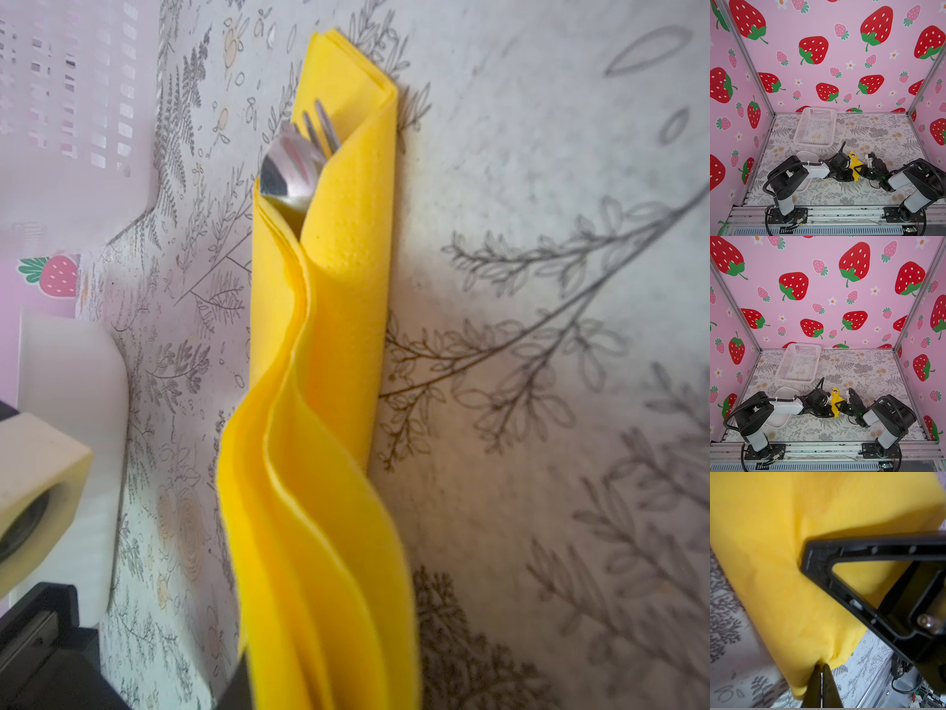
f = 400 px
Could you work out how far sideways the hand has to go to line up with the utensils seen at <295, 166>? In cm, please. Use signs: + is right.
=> -0.5
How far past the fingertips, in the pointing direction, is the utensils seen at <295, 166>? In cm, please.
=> 4.3
